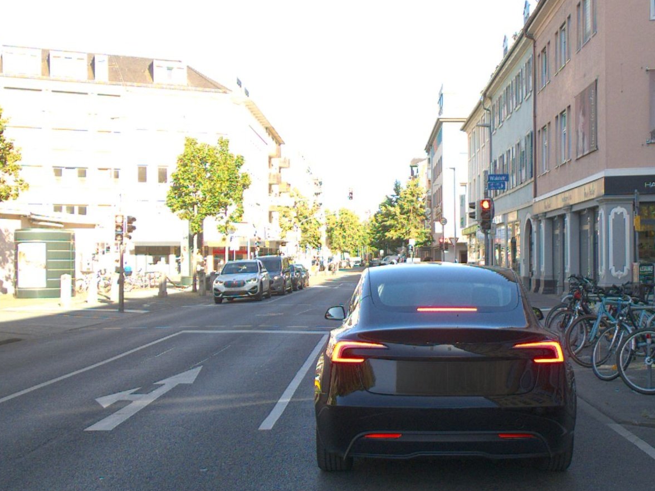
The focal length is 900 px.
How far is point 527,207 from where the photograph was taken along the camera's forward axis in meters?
41.7

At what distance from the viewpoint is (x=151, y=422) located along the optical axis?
28.2ft

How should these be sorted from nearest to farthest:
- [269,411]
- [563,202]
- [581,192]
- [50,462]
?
1. [50,462]
2. [269,411]
3. [581,192]
4. [563,202]

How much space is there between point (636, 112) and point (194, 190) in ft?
78.3

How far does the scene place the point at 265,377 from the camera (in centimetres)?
1173

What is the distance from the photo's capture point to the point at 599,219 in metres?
27.2

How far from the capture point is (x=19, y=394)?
35.7ft

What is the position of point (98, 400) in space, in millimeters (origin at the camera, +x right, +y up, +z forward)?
(-2483, -1616, 10091)

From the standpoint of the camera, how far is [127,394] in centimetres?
1038

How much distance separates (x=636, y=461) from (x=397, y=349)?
224 cm

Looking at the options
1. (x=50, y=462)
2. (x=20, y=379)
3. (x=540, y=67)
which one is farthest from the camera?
(x=540, y=67)

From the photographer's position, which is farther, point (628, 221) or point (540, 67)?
point (540, 67)

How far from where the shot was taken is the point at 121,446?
7.39 m

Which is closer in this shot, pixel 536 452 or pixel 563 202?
pixel 536 452

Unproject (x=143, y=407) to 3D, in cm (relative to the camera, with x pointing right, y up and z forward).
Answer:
(-189, -159, 951)

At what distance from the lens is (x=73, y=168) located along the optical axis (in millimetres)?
81775

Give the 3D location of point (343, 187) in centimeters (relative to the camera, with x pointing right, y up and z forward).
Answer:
(122, 399, 6484)

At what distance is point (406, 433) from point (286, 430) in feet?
8.41

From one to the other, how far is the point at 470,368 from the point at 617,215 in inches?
878

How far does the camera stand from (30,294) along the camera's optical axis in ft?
122

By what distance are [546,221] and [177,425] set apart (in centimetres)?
3024

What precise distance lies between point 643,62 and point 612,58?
92 cm

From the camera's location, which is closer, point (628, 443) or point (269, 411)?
point (628, 443)
